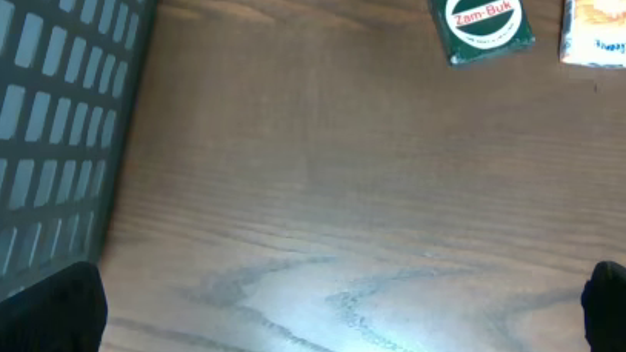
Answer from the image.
Right now, the packet located at 603,37 is 0.341 meters from the gripper tips.
